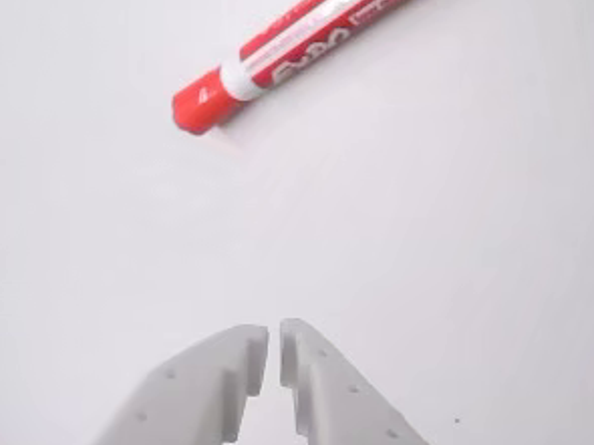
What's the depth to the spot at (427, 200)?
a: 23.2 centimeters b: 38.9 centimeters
a
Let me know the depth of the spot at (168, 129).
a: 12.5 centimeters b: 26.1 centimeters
b
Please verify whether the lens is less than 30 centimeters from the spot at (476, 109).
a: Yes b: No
a
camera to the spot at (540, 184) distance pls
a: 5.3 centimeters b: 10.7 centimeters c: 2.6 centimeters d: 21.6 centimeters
d
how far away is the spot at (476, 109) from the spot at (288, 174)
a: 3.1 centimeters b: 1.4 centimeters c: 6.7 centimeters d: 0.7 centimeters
c
